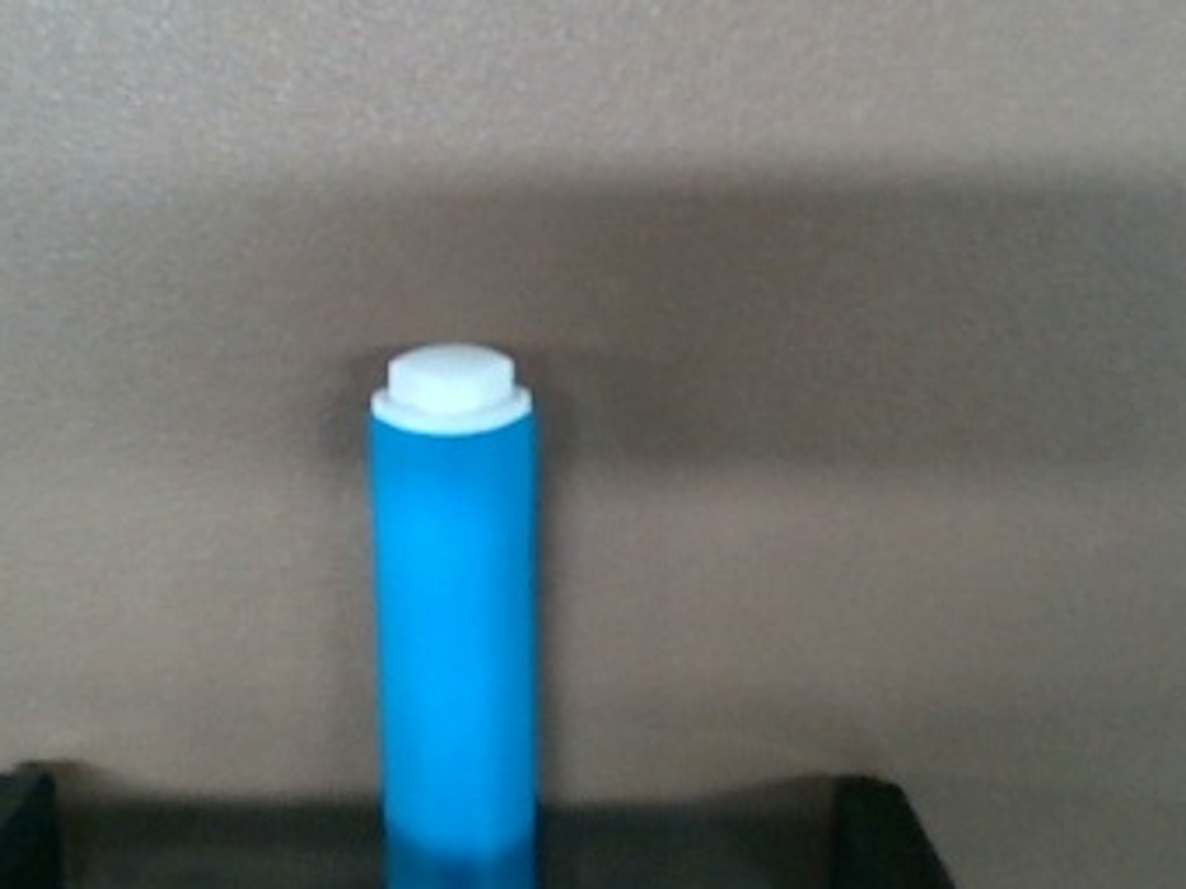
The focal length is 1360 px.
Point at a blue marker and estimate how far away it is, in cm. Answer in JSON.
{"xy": [453, 414], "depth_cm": 12.6}
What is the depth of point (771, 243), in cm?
13.3
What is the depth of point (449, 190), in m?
0.133
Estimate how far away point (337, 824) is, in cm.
14.5
